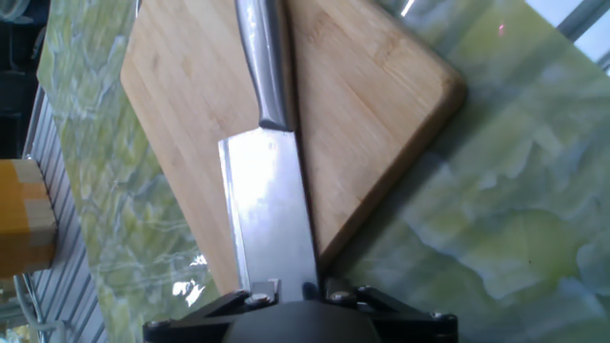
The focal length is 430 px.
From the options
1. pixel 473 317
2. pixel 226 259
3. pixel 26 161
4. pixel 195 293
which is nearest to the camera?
pixel 473 317

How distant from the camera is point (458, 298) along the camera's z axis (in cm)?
21.0

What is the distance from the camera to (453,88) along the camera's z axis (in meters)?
0.197

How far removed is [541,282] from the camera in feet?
0.598

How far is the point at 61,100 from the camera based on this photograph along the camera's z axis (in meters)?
0.724

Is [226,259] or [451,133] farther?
[226,259]

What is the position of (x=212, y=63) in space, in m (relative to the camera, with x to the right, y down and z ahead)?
(-0.075, -0.082, 0.340)

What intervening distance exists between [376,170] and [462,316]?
82 mm

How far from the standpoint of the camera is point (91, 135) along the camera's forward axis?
2.004 feet

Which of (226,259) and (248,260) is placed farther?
(226,259)

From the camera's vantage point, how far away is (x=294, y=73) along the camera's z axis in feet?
0.882

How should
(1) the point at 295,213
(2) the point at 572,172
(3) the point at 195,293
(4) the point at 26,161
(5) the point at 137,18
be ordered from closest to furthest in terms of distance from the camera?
(2) the point at 572,172
(1) the point at 295,213
(3) the point at 195,293
(5) the point at 137,18
(4) the point at 26,161

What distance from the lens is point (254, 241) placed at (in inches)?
9.79

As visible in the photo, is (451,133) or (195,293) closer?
(451,133)

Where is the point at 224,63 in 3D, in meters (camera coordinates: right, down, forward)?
(-0.063, -0.079, 0.327)

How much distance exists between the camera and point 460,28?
0.681 feet

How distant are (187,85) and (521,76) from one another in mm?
269

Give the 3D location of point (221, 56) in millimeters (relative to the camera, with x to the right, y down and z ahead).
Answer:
(-66, -85, 330)

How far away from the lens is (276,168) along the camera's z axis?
9.58 inches

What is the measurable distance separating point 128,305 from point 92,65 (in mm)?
331

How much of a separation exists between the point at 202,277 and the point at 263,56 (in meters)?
0.222

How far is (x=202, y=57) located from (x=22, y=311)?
98.0cm

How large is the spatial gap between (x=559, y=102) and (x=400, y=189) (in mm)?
86
